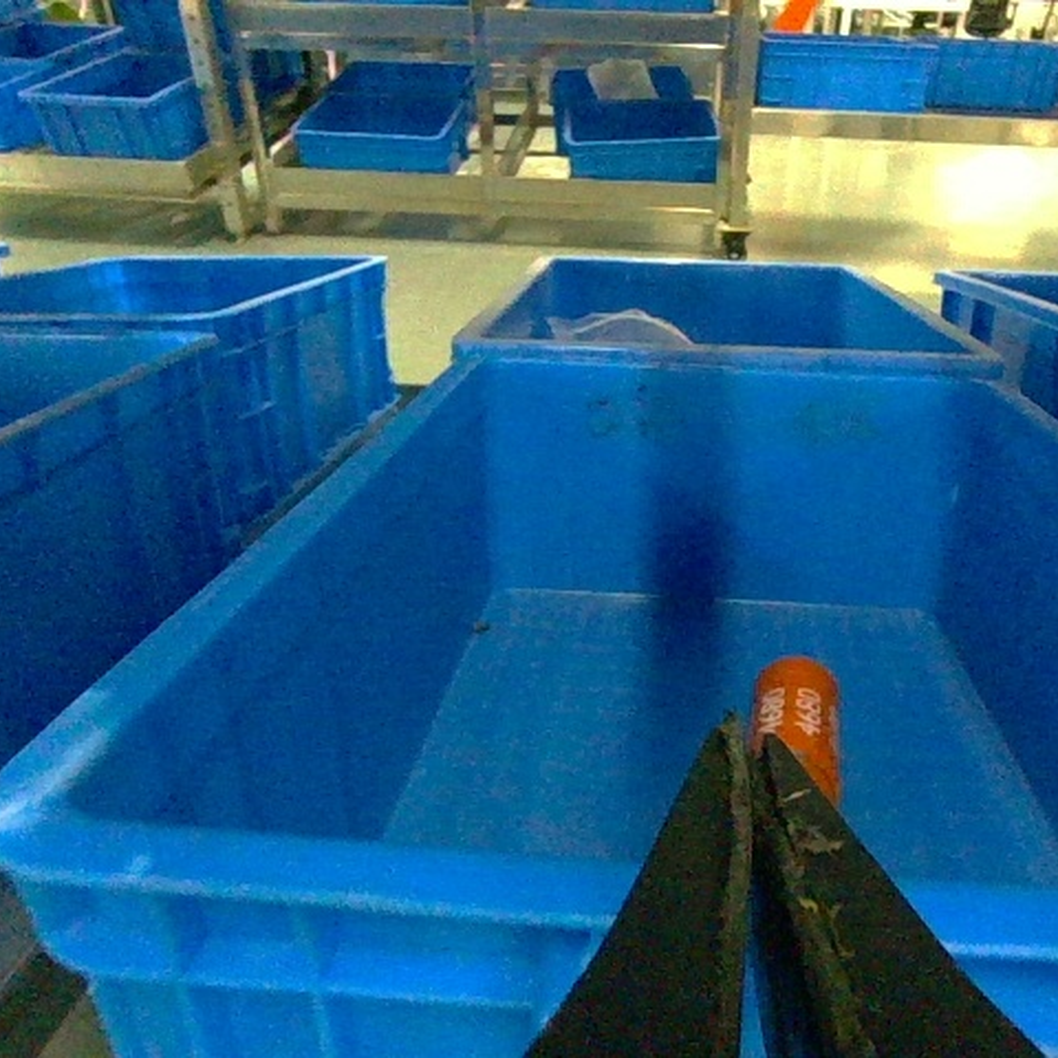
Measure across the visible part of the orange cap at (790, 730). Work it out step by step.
True span: about 3.7 cm
Opposite edges: (754, 730), (838, 730)
Span in pixels = 838 - 754 = 84 px
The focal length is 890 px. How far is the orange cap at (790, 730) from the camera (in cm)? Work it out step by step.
Distance from the camera = focal length * true span / span in pixels = 890 * 3.7 / 84 = 39.2 cm
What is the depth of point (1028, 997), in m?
0.15
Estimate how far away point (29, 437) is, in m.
0.39
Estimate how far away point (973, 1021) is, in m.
0.07
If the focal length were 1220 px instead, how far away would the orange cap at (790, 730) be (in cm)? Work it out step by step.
Distance from the camera = focal length * true span / span in pixels = 1220 * 3.7 / 84 = 53.7 cm
